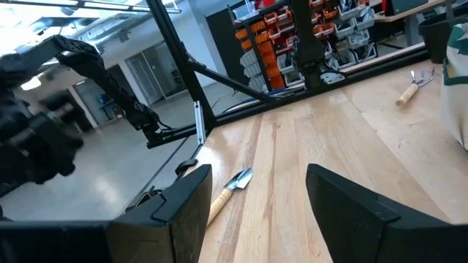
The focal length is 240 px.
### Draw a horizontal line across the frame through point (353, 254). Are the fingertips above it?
Yes

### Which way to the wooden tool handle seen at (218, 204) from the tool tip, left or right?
Left

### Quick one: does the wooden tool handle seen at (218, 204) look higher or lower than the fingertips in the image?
Lower

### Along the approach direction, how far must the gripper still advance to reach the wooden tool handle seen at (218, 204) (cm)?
23.2 cm

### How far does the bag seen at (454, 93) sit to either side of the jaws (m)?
Right 0.242 m

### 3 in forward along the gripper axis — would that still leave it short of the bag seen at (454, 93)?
Yes

